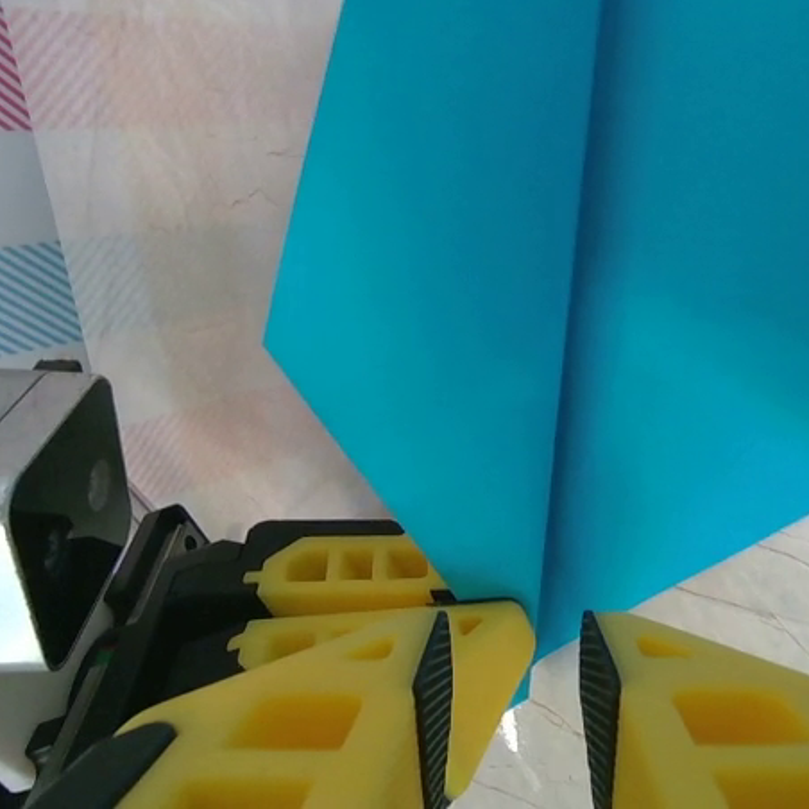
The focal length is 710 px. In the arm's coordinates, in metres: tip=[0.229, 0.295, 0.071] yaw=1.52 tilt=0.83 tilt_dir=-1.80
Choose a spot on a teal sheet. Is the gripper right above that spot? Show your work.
Teal sheet: pixel (596, 272)
Going straight down, the gripper lands at: (747, 496)
Offset right in the image ≈ -0.034 m
Offset up in the image ≈ 0.038 m
Image right, in the arm's axes = (cos(yaw), sin(yaw)) = (cos(1.52), sin(1.52)) = (0.051, 0.999)
Image up, in the arm's axes = (-sin(yaw), cos(yaw)) = (-0.999, 0.051)
Move = offset right × image right + offset up × image up = -0.034 × (0.051, 0.999) + 0.038 × (-0.999, 0.051) = (-0.040, -0.032) m
Goal = tip + move = (0.229, 0.295) + (-0.040, -0.032) = (0.189, 0.263) m
Length of the move = √((-0.040)² + (-0.032)²) = 0.051 m
Lined up (within 0.02 m)? 0.051 ≥ 0.02, so no
